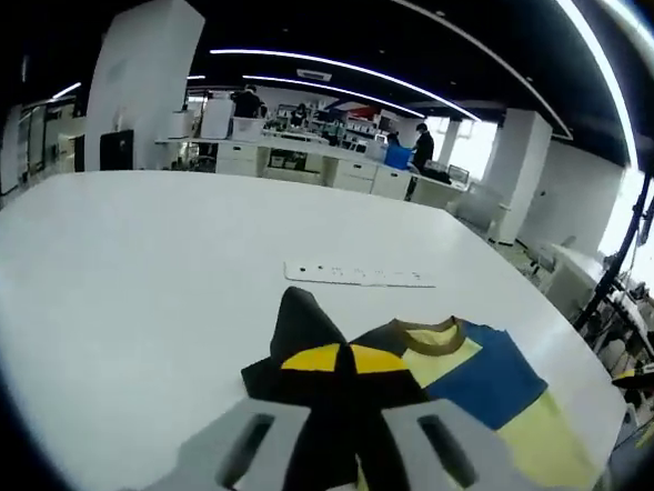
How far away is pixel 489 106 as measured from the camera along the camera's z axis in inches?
133.60

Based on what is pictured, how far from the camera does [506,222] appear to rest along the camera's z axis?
10.877ft

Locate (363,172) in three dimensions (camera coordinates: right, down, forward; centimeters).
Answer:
(35.5, -72.0, 222.0)

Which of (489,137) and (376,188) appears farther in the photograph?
(489,137)

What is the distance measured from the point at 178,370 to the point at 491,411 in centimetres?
36.5

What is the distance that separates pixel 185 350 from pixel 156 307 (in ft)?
0.286

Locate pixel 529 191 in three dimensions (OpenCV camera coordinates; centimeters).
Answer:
(371.5, -103.1, 305.2)

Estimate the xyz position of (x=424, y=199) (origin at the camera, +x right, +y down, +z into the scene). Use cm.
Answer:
(138.1, -66.3, 308.7)

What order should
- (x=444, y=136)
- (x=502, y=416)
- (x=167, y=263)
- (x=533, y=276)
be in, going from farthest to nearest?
1. (x=444, y=136)
2. (x=533, y=276)
3. (x=167, y=263)
4. (x=502, y=416)

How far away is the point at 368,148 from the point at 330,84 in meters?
3.998

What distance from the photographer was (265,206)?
622 mm

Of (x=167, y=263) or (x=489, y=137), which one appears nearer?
(x=167, y=263)

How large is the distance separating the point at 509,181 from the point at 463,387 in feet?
14.557

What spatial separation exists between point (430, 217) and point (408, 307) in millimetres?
623

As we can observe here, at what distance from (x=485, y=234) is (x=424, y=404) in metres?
2.746

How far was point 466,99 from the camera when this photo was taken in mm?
3885

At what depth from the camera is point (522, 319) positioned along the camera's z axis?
36.1 centimetres

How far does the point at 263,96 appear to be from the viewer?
5.265 meters

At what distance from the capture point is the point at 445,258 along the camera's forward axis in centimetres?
55.5

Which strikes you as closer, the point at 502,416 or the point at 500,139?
the point at 502,416

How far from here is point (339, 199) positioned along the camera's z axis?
2.651ft

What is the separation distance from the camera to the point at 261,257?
0.405m

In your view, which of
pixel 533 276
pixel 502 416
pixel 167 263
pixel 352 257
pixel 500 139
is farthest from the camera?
pixel 500 139
